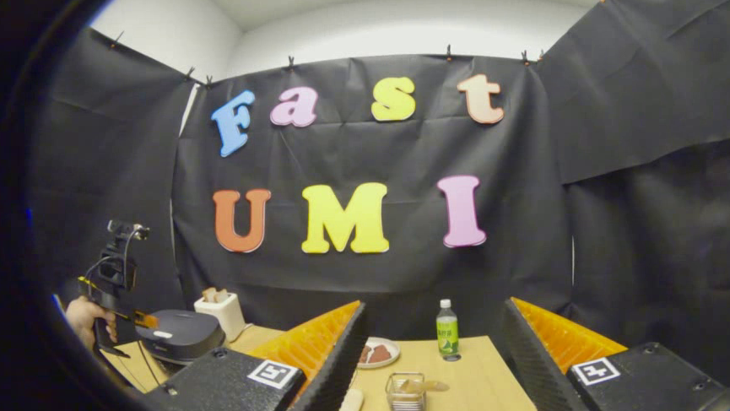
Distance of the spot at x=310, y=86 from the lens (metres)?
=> 1.204 metres
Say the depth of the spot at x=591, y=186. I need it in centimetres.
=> 75.7 centimetres
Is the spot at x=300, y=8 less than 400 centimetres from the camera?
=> Yes
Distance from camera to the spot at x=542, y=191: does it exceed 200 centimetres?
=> No
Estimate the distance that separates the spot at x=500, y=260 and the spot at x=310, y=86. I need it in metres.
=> 1.219 metres
